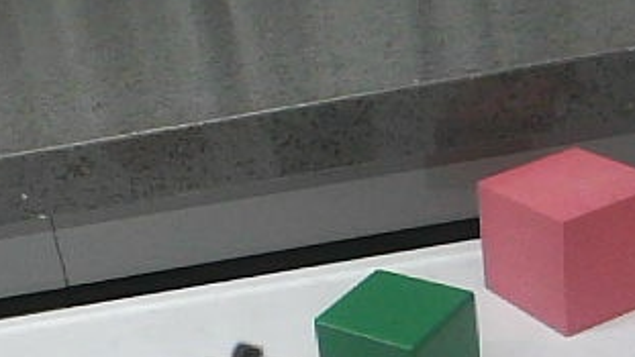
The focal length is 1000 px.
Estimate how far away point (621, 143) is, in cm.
53.5
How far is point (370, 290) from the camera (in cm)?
42.8
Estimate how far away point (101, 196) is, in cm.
53.3
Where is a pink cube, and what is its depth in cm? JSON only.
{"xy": [572, 221], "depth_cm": 43.7}
